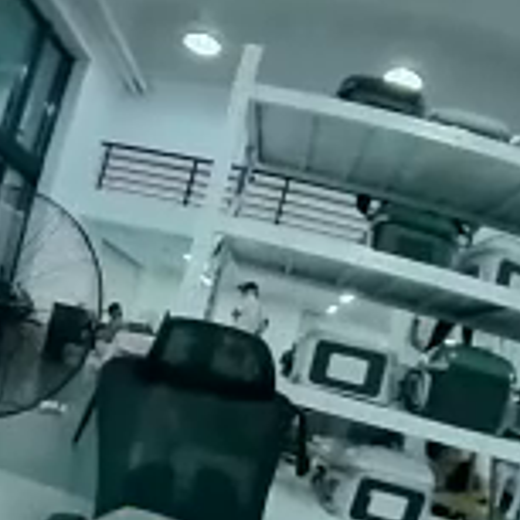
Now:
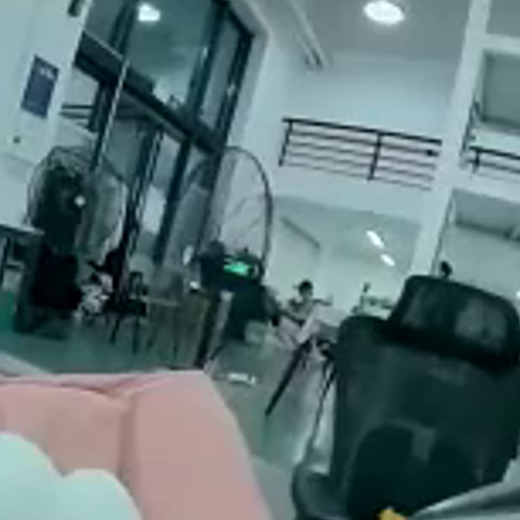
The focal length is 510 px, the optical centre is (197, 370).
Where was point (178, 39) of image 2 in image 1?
[0, 56]
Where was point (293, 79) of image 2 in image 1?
[113, 103]
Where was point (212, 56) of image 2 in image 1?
[31, 76]
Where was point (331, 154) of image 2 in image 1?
[147, 178]
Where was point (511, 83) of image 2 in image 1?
[280, 129]
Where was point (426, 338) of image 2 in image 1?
[183, 375]
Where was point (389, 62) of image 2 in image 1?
[206, 91]
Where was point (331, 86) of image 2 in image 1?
[150, 112]
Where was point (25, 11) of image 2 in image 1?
out of view
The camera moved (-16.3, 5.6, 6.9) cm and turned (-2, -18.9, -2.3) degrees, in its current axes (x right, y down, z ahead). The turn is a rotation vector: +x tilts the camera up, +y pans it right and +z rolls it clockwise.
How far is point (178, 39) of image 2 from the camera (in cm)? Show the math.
Match in image 1: (0, 56)
Lens distortion: too large to triangulate
Depth by eye ~ 542.3 cm
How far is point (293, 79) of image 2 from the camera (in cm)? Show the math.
Match in image 1: (113, 103)
Lens distortion: too large to triangulate
Depth by eye ~ 661.9 cm
